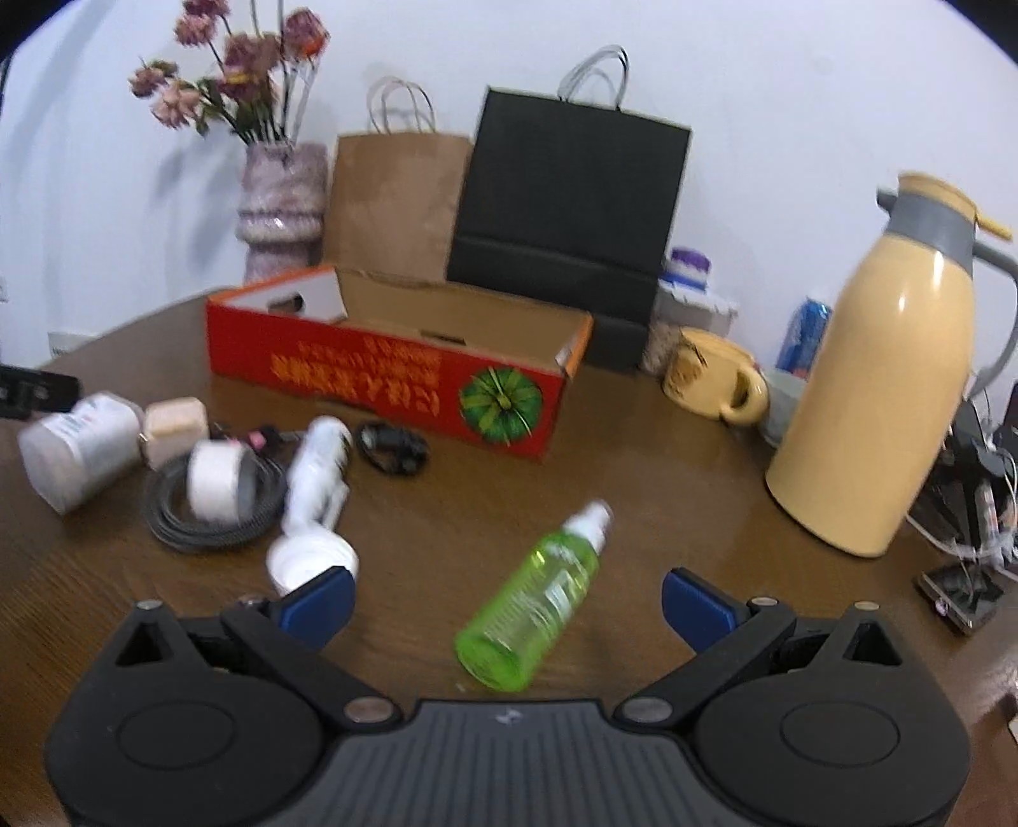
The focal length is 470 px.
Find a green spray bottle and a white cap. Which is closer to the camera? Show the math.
Green spray bottle: at (510, 635), depth ≈ 17.6 cm
White cap: at (298, 558), depth ≈ 19.9 cm
Compare the depths: 17.6 < 19.9
Answer: green spray bottle
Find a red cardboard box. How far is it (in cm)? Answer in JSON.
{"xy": [468, 363], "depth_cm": 32.1}
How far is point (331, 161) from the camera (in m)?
0.580
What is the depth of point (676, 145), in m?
0.439
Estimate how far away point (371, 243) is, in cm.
58.6
